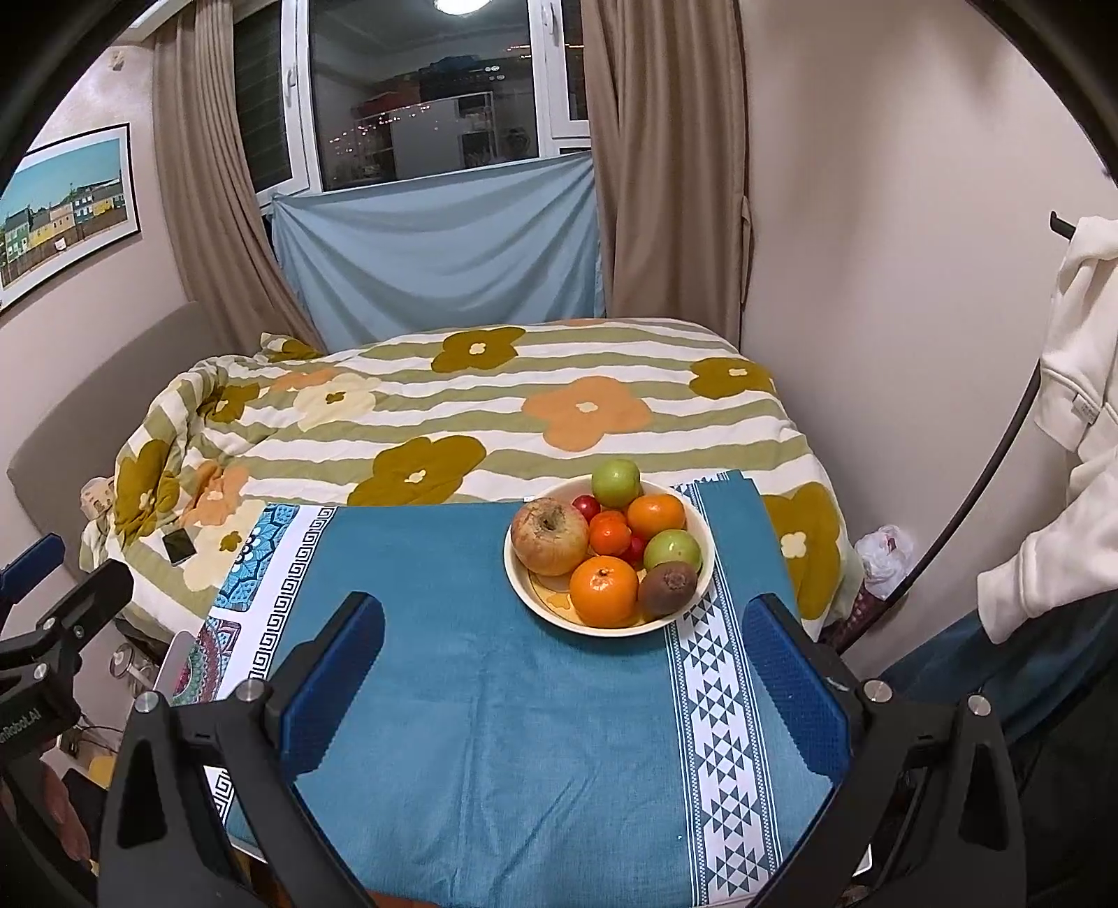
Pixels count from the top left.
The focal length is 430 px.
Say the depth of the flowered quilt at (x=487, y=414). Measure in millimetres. 980 millimetres.
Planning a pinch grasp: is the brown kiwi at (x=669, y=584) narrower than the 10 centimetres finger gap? Yes.
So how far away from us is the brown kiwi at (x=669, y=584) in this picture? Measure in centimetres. 31.5 centimetres.
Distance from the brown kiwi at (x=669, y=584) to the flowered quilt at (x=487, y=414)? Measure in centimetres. 74.8 centimetres.
